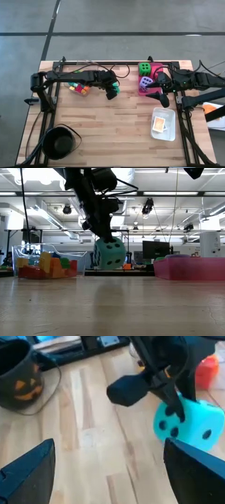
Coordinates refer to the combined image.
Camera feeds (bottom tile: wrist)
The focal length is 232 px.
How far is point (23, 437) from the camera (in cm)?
57.3
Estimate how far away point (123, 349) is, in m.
0.72
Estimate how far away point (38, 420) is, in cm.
60.1
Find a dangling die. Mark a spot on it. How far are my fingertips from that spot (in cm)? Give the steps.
Where the fingertips would meet: pixel (115, 451), depth ≈ 10.9 cm
Dangling die: pixel (187, 425), depth ≈ 34.1 cm
Ahead = object depth − fingertip depth = 34.1 − 10.9 = 23.2 cm
Right of the fingertips ≈ 13.0 cm
Down from the fingertips ≈ 0.2 cm
Distance = √(ahead² + right² + down²) = √(23.2² + 13.0² + 0.2²) = 26.6 cm
